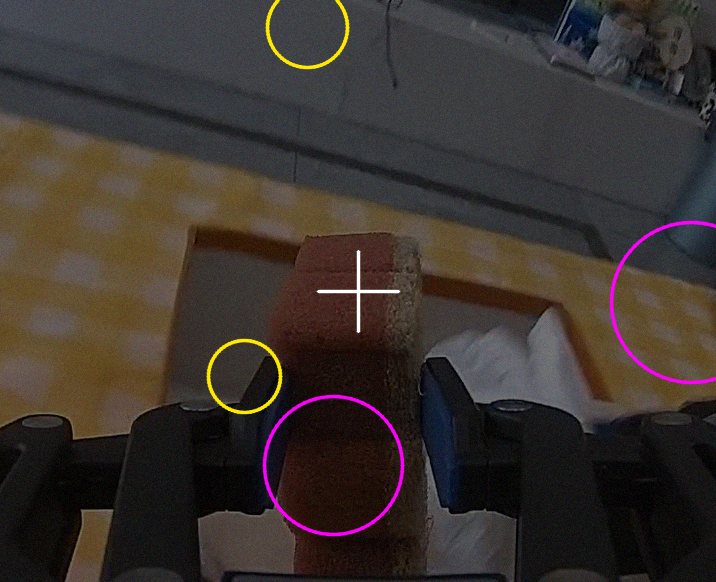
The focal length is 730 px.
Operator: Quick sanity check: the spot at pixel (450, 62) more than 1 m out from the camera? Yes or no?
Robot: yes
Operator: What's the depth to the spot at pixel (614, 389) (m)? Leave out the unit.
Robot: 0.53
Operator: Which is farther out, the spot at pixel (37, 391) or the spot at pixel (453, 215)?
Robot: spot at pixel (453, 215)
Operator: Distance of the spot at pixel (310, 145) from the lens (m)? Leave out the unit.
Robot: 1.54
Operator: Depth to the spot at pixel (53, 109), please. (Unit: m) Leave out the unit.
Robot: 1.32
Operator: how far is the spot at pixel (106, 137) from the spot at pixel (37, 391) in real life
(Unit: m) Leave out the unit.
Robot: 1.06
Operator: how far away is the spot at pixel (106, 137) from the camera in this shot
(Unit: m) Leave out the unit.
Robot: 1.31
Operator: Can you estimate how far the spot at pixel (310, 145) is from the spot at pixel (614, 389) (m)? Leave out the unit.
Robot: 1.12
